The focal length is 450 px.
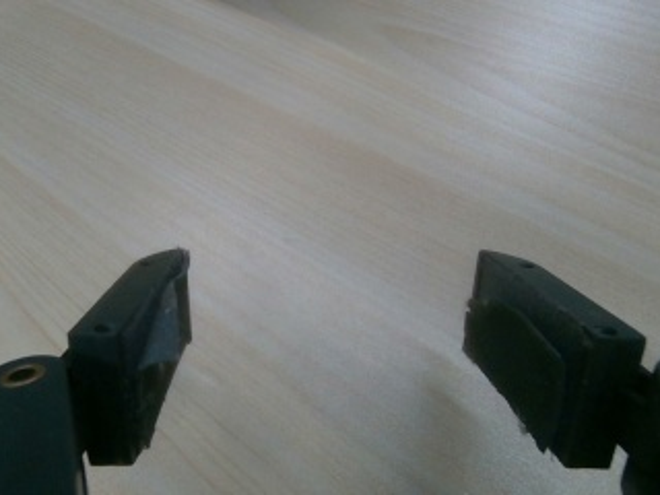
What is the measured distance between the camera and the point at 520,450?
11.8cm

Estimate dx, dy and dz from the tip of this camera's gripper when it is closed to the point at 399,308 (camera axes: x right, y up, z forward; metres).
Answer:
(0.022, -0.012, 0.025)

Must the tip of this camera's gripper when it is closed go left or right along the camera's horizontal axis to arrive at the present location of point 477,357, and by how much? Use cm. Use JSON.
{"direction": "right", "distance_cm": 3.3}

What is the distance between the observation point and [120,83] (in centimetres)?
19.3

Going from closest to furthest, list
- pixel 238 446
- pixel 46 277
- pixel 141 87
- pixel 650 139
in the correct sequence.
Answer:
pixel 238 446, pixel 46 277, pixel 650 139, pixel 141 87

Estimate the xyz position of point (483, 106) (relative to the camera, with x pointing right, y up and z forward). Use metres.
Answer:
(0.058, 0.054, 0.178)

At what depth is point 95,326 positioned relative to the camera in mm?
64

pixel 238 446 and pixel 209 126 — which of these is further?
pixel 209 126

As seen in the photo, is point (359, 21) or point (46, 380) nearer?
point (46, 380)

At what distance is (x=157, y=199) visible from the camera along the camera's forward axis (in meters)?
0.16

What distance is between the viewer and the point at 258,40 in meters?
0.20

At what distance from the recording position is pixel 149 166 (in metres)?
0.17

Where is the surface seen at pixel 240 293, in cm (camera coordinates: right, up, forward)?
(-2.9, -1.5, 14.1)

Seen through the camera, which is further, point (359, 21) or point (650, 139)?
point (359, 21)

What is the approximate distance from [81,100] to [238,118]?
0.246 feet

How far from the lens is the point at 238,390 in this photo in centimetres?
12.6

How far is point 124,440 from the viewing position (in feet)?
0.21

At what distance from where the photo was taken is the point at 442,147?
0.17 metres

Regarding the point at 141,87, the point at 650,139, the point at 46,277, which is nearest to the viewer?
the point at 46,277

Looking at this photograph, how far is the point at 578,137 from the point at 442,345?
9.5 cm

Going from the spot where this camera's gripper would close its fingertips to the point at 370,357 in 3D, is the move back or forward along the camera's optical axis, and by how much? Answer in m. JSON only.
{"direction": "forward", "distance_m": 0.018}

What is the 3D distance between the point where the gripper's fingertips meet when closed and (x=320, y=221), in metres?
0.04

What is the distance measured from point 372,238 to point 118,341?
100 mm

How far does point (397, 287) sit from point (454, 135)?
6.7 cm

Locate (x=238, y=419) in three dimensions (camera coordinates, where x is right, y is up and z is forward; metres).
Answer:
(-0.026, -0.048, 0.122)

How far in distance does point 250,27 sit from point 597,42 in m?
0.15
